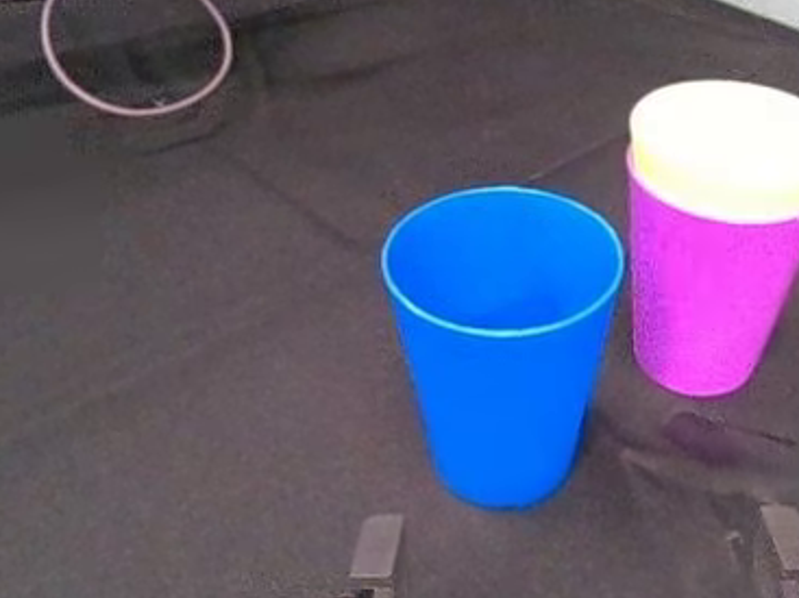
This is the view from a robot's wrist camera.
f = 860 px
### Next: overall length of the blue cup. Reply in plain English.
Around 0.093 metres, longest side.

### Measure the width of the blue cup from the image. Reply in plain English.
I'd put it at 0.056 metres.

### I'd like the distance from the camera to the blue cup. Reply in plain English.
0.202 metres, roughly.

